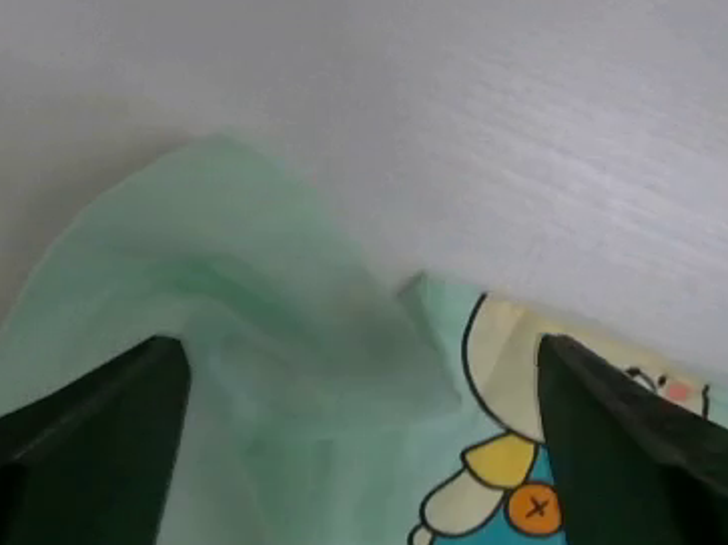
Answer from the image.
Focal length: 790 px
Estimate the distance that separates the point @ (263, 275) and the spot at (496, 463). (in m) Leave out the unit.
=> 0.078
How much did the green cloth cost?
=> I can't tell the price of the green cloth from this photo.
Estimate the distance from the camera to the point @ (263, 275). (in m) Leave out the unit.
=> 0.197
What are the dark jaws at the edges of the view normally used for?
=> Gripping and picking up objects.
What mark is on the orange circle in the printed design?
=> The orange circle has a dark X-shaped mark on it.
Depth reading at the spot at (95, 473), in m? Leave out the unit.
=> 0.108
